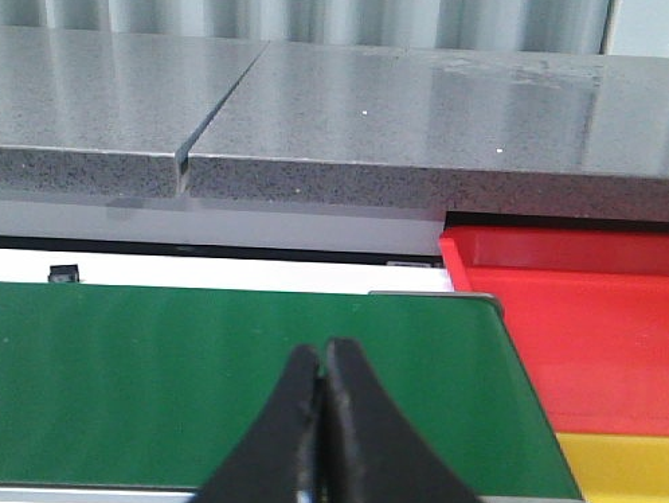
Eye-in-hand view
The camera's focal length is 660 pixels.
### Give the depth of the surface at (x=353, y=355) relative to the camera. A rough figure will do. Reply in plain English.
Around 11 centimetres.

### Measure the surface at (x=353, y=355) to the surface at (x=585, y=271), straight line. A rough figure will do. Reply in plain English.
The distance is about 51 centimetres.

### From where this photo was taken, how far away is the surface at (x=202, y=386)? A rough figure will do. Reply in plain English.
Estimated at 31 centimetres.

